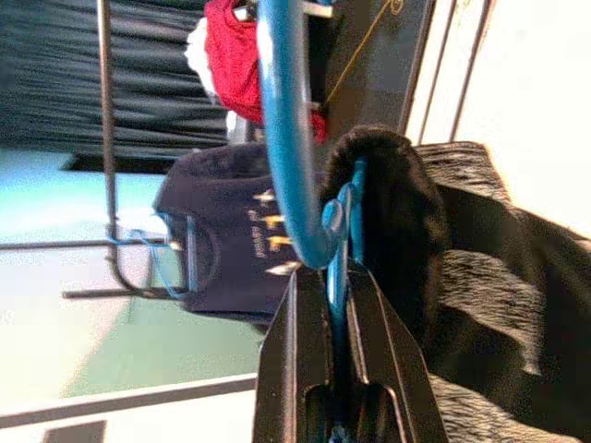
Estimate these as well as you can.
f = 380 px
<question>Estimate the real-world distance between point x=344, y=353 and point x=185, y=268. Report lengths in cm. Round it. Just the number.</question>
<answer>74</answer>
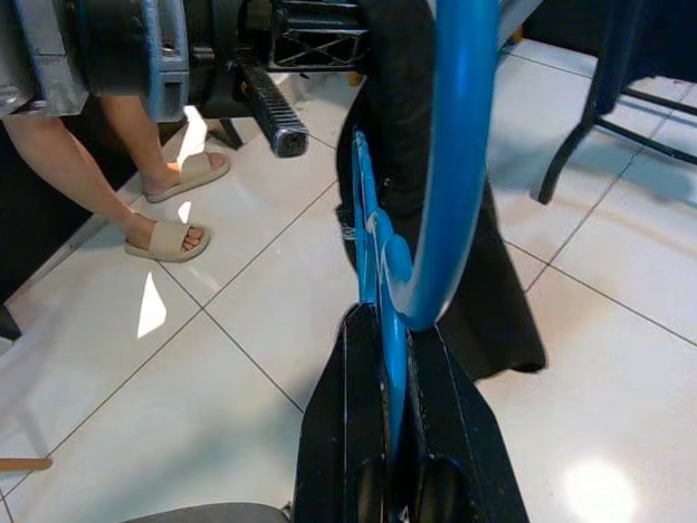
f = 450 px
<question>Estimate the real-world distance between point x=638, y=197 and point x=661, y=479. Report lengths in cm. Round it. Just the number.</question>
<answer>53</answer>
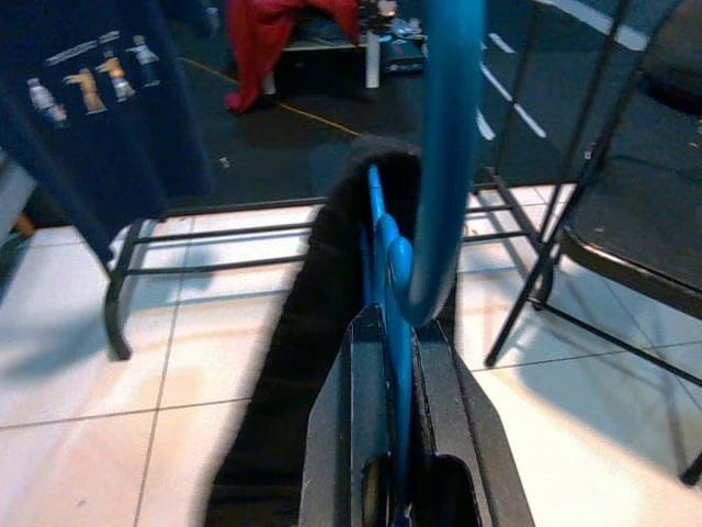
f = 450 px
<question>Estimate the real-world distance between point x=160, y=311 and point x=55, y=171. Report lengths in cm. Round it. Just the number.</question>
<answer>44</answer>
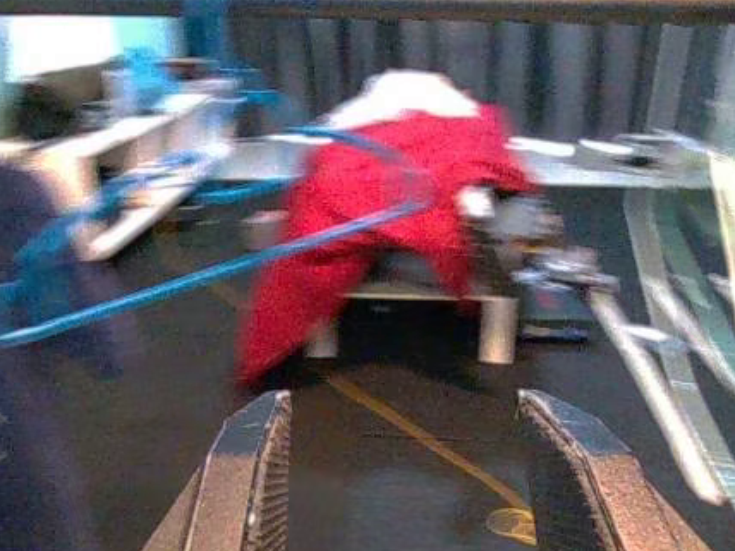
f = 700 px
<question>Estimate the real-world distance between point x=234, y=502 and point x=613, y=452. Report lengths in cm. Round it. Just the number.</question>
<answer>5</answer>
